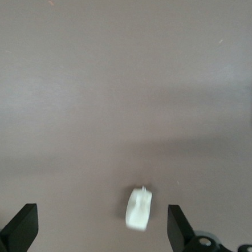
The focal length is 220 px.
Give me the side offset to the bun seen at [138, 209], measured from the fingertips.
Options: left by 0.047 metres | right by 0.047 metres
right by 0.047 metres
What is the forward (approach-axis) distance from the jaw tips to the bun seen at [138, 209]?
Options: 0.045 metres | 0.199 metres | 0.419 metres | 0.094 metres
0.199 metres
